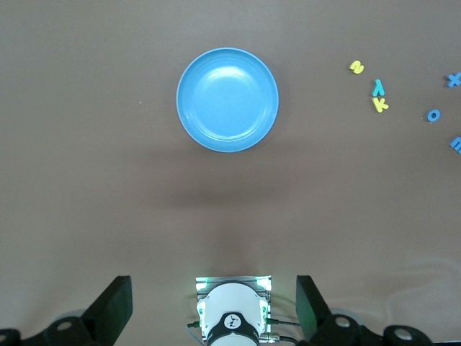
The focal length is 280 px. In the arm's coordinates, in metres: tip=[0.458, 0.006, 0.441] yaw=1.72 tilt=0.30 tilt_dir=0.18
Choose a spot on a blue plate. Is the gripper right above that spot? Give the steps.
Blue plate: pixel (227, 93)
Spot straight below the gripper: (224, 126)
Offset right in the image ≈ 0.009 m
Offset up in the image ≈ 0.063 m
Image right, in the arm's axes = (cos(yaw), sin(yaw)) = (cos(1.72), sin(1.72)) = (-0.149, 0.989)
Image up, in the arm's axes = (-sin(yaw), cos(yaw)) = (-0.989, -0.149)
Move = offset right · image right + offset up · image up = 0.009 · (-0.149, 0.989) + 0.063 · (-0.989, -0.149) = (-0.064, 0.000) m
Goal = tip + move = (0.458, 0.006) + (-0.064, 0.000) = (0.394, 0.006) m
Distance to move = √((-0.064)² + 0.000²) = 0.064 m
Lined up (within 0.02 m)? 0.064 ≥ 0.02, so no
